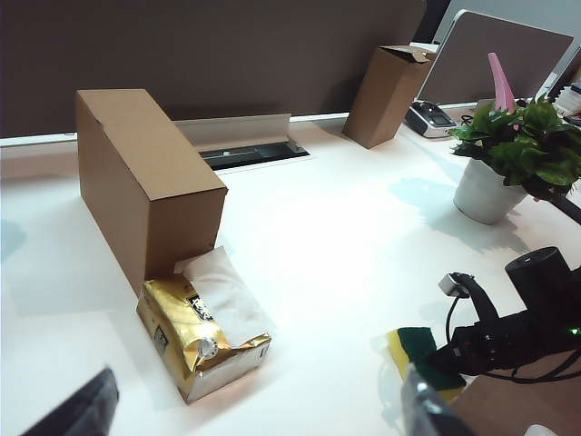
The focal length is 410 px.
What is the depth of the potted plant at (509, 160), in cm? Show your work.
Physical size ~ 23.7 cm
Edges: (466, 125), (556, 197)
Size in pixels = sqrt((556 - 466)**2 + (197 - 125)**2) = 115 px
Distance = focal length * physical size / size in pixels = 410 * 23.7 / 115 = 84.5 cm
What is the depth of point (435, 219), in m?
0.93
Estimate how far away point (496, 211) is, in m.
0.95
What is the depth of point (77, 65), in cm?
64.6
